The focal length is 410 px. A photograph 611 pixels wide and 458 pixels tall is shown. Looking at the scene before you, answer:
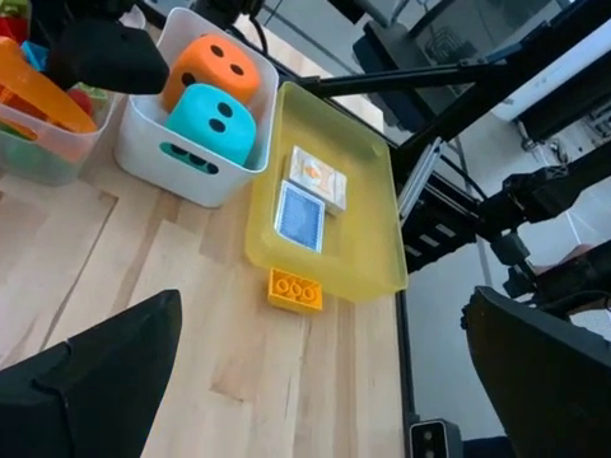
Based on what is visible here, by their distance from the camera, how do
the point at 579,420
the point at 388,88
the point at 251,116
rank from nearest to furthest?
the point at 579,420, the point at 251,116, the point at 388,88

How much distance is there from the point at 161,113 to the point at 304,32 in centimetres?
236.8

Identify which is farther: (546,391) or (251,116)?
(251,116)

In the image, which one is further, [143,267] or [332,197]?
[332,197]

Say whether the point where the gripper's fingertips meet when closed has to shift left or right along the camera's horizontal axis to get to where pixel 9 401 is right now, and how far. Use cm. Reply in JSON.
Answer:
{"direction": "left", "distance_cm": 4.3}

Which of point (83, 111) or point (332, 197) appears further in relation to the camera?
point (332, 197)

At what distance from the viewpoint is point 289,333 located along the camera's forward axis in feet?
1.39

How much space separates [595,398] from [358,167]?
1.850ft

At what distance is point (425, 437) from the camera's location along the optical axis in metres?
0.42

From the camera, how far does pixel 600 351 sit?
0.07 metres

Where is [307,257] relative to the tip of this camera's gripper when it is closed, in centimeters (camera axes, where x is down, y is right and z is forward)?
(0.9, -0.3, 30.6)

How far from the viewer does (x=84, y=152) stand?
324 millimetres

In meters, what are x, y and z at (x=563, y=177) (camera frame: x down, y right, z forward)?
(-0.087, 0.433, 0.713)

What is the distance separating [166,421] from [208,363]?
0.06 meters

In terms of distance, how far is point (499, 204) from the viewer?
0.79 meters

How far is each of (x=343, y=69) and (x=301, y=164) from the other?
229.3 centimetres

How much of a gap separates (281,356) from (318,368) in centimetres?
4.6

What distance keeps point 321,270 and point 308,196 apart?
0.12 metres

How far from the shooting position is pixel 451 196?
781 millimetres

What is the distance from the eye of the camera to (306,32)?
2556 mm

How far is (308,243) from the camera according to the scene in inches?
18.79

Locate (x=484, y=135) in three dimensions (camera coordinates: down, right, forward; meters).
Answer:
(-0.829, 1.581, 3.734)

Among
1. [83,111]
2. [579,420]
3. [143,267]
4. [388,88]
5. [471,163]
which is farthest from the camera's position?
[471,163]

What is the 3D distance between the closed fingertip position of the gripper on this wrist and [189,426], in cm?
26.7

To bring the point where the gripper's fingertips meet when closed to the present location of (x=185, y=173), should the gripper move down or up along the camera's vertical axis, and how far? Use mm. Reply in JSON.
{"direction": "up", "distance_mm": 73}

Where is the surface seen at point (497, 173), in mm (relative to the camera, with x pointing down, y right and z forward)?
(-453, 1563, 3448)

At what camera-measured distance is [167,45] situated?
17.88 inches
